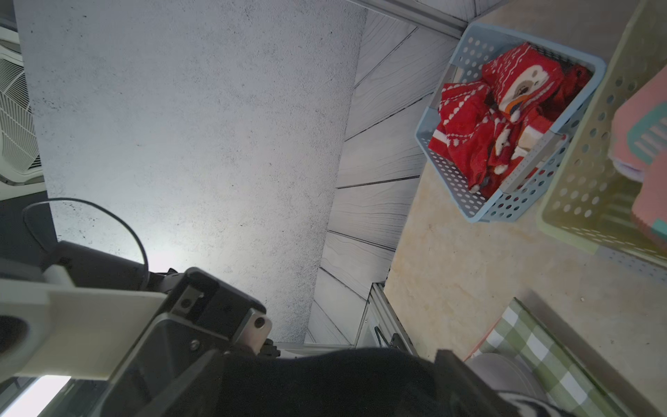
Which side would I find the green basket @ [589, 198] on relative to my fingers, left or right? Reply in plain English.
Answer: Measured against the claw, the green basket @ [589, 198] lies right.
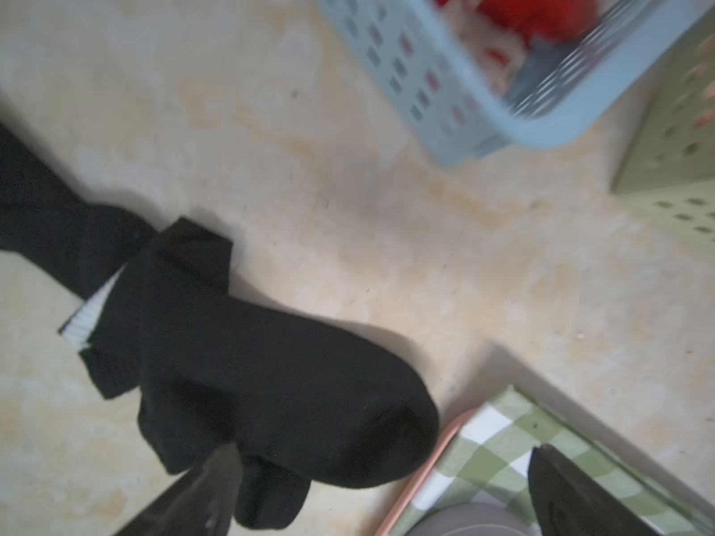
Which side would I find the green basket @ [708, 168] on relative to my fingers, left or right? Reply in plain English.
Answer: Measured against the claw, the green basket @ [708, 168] lies right.
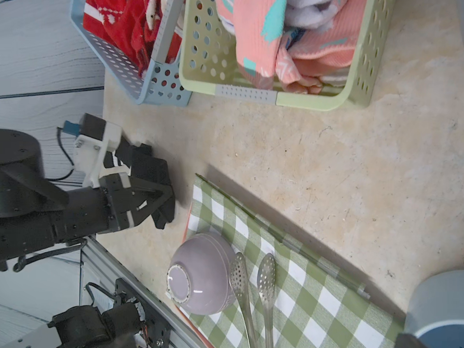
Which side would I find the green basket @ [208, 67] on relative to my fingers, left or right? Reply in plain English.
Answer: Measured against the claw, the green basket @ [208, 67] lies left.
